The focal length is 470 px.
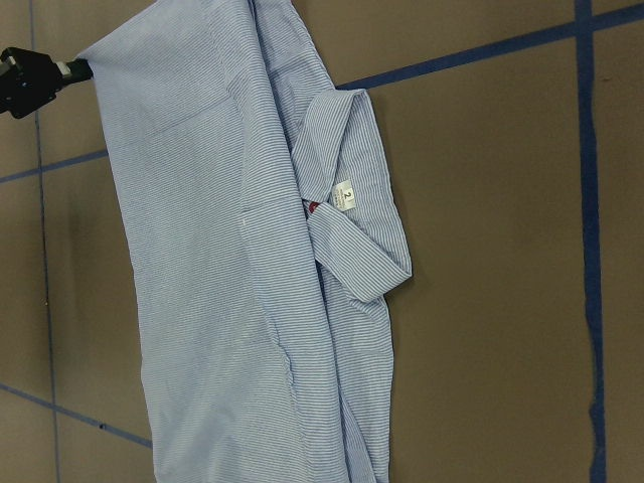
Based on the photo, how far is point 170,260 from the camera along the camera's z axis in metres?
0.544

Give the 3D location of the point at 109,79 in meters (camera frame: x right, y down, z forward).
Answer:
(-0.278, -0.208, 0.603)

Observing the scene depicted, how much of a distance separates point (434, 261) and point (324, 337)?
0.125m

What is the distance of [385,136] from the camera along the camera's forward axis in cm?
38.5

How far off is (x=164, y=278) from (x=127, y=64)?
26.9 centimetres

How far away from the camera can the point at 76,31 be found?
64.4cm

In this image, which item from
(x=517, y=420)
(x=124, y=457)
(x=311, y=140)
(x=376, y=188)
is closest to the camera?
(x=517, y=420)

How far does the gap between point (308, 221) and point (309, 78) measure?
13.0 cm

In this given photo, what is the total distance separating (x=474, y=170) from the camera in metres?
0.347

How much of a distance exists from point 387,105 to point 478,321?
186 millimetres

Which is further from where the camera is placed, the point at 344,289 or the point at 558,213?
the point at 344,289

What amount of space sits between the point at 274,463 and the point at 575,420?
282 mm

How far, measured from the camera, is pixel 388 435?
15.54 inches

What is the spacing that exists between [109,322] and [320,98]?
43.8cm

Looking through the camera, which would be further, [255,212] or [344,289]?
[255,212]

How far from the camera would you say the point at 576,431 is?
315mm

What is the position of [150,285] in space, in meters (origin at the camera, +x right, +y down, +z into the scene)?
(-0.213, 0.056, 0.574)

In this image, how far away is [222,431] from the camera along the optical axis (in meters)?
0.502

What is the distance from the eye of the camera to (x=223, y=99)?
0.485m

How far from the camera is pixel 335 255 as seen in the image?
40.6 centimetres

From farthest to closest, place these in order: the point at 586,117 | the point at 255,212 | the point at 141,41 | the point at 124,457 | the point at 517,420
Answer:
1. the point at 124,457
2. the point at 141,41
3. the point at 255,212
4. the point at 517,420
5. the point at 586,117

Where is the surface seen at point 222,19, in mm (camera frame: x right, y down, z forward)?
(-102, -225, 474)
